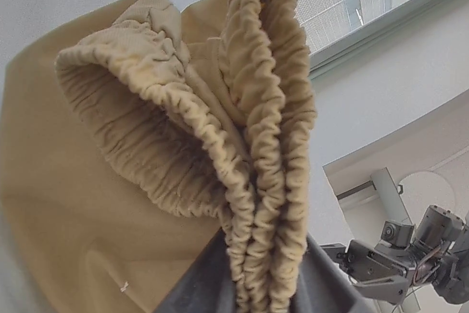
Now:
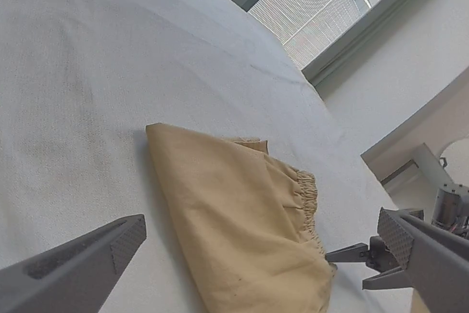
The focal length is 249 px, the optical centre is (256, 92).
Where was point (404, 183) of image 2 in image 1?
[359, 202]
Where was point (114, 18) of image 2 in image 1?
out of view
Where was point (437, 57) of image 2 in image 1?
[417, 88]
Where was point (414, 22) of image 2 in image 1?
[402, 49]
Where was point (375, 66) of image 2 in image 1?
[355, 83]
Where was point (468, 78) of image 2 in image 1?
[442, 114]
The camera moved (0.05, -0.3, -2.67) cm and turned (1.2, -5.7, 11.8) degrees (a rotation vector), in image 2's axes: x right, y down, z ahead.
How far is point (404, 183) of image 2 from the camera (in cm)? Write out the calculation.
Match in image 1: (359, 202)
Lens distortion: too large to triangulate
Estimated depth ≈ 220.9 cm
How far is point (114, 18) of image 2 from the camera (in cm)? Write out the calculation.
Match in image 1: out of view, so can't triangulate
Estimated depth ≈ 34.5 cm
